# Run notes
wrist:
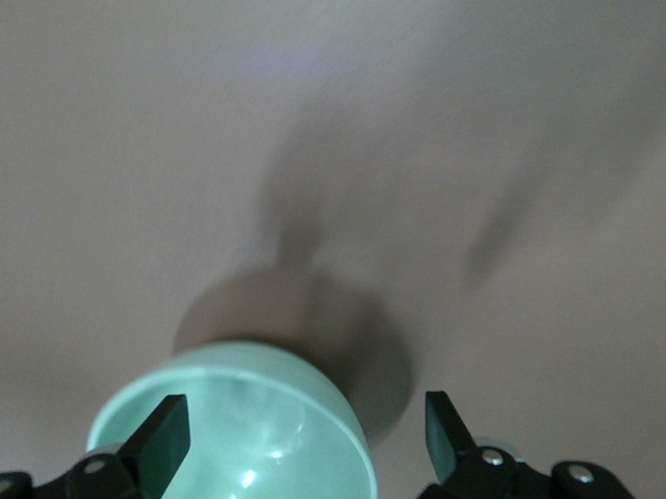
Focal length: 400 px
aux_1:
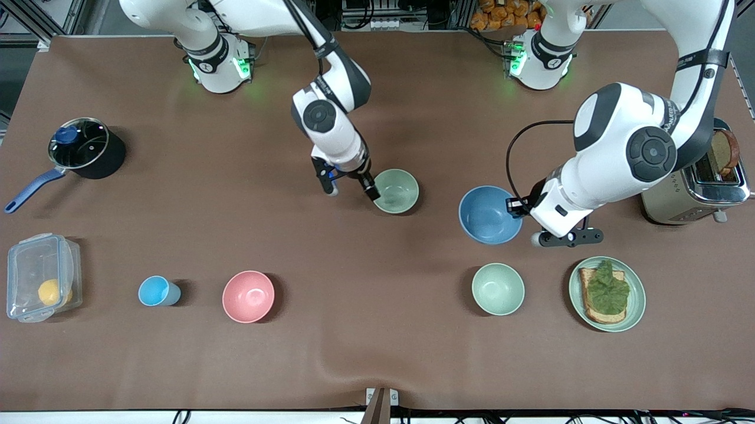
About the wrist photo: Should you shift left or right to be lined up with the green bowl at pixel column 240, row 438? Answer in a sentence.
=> Measured against the claw, the green bowl at pixel column 240, row 438 lies left.
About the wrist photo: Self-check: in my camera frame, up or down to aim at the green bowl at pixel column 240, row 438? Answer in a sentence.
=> For the fingers to point right at the green bowl at pixel column 240, row 438, the wrist-cam view says move down.
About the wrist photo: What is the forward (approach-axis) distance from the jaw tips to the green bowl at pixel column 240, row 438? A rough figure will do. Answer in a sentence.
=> The forward offset of the green bowl at pixel column 240, row 438 from the gripper's fingertips along the approach axis is 6 centimeters.
